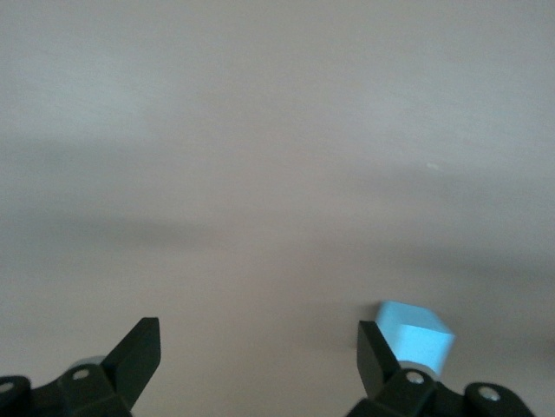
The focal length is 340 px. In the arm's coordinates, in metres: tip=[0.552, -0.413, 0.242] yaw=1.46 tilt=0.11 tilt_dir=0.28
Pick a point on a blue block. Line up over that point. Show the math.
Blue block: at (417, 336)
Going straight down, the gripper lands at: (263, 226)
Offset right in the picture ~ 0.162 m
Offset up in the picture ~ -0.110 m
Picture right, in the arm's axes = (cos(yaw), sin(yaw)) = (cos(1.46), sin(1.46)) = (0.111, 0.994)
Picture up, in the arm's axes = (-sin(yaw), cos(yaw)) = (-0.994, 0.111)
Move = offset right * picture right + offset up * picture up = 0.162 * (0.111, 0.994) + (-0.110) * (-0.994, 0.111) = (0.127, 0.149) m
New position = tip + move = (0.552, -0.413) + (0.127, 0.149) = (0.679, -0.264) m
Distance to move = sqrt(0.127**2 + 0.149**2) = 0.196 m
Already lined up (within 0.02 m)? 0.196 >= 0.02, so no
